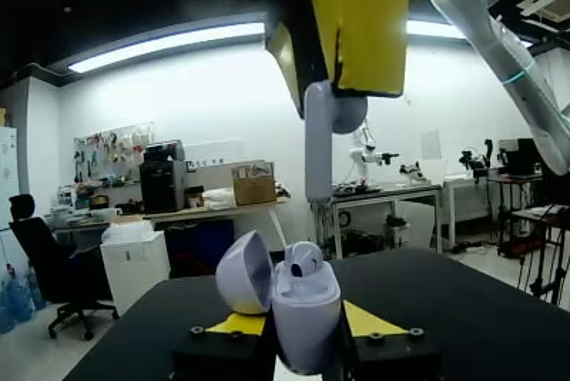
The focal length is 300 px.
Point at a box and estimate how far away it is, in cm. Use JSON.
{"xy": [254, 180], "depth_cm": 245.0}
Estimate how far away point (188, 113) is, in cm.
301.0
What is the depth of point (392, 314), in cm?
41.9
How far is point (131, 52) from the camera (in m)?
2.516
